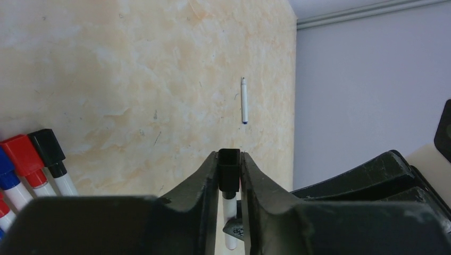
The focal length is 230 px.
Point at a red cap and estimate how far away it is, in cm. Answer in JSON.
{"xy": [17, 147], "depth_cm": 13.6}
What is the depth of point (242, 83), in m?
0.42
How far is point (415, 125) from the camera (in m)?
0.65
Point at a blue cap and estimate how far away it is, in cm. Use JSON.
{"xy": [10, 180], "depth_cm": 13.5}
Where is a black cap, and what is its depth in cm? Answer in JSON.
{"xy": [42, 137], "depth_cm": 14.7}
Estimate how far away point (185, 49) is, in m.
0.28
